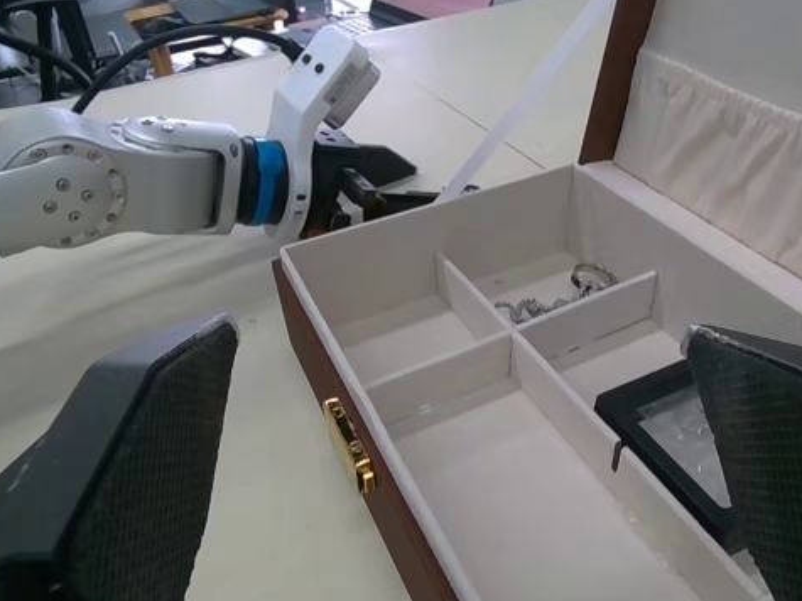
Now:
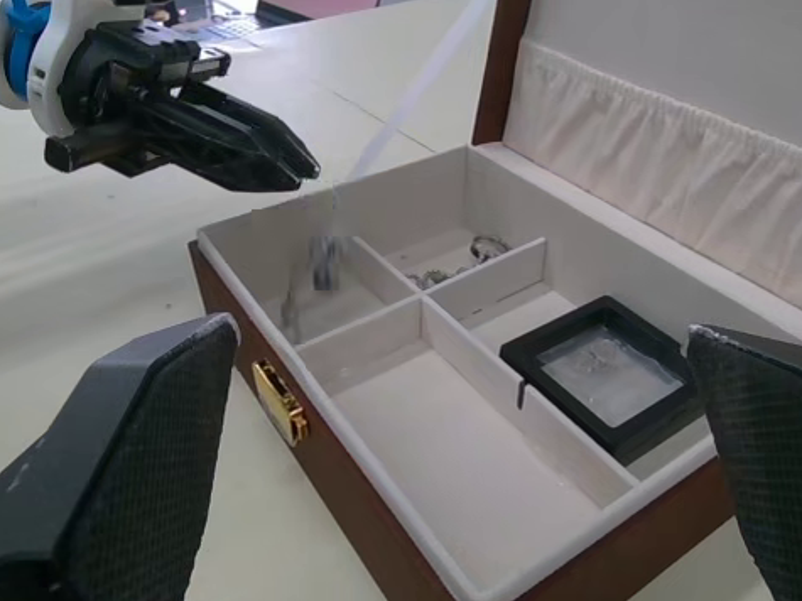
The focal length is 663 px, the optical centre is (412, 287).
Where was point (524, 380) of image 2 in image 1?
[620, 441]
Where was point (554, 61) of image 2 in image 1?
[677, 74]
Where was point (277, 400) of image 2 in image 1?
[344, 446]
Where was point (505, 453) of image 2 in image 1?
[595, 520]
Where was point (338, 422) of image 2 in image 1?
[405, 483]
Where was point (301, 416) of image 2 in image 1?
[368, 466]
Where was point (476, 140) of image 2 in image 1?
[584, 159]
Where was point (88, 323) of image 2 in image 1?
hidden
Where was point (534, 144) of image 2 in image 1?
[649, 165]
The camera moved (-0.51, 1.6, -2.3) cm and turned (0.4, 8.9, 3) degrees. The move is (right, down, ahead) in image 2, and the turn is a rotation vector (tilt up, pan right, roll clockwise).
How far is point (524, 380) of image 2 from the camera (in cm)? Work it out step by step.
Same point in image 1: (620, 441)
Lens distortion: small
Corrected for the turn = (620, 441) rotated by (-0.4, -8.9, -3) degrees = (519, 432)
Shift in y = 432 − 380 = 52 px
Pixels from centre = 432 − 287 = 145 px
Depth = (focal length × move down − pixels from centre × move ahead) / shift = (663 × 1.6 − 145 × (-2.3)) / 52 = (1060.8 − (-333.5)) / 52 = 1394.3 / 52 = 26.8 cm
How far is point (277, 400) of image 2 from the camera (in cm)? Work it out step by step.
Same point in image 1: (344, 446)
Lens distortion: small
Corrected for the turn = (344, 446) rotated by (-0.4, -8.9, -3) degrees = (246, 462)
Shift in y = 462 − 400 = 62 px
Pixels from centre = 462 − 287 = 175 px
Depth = (focal length × move down − pixels from centre × move ahead) / shift = (663 × 1.6 − 175 × (-2.3)) / 62 = (1060.8 − (-402.5)) / 62 = 1463.3 / 62 = 23.6 cm
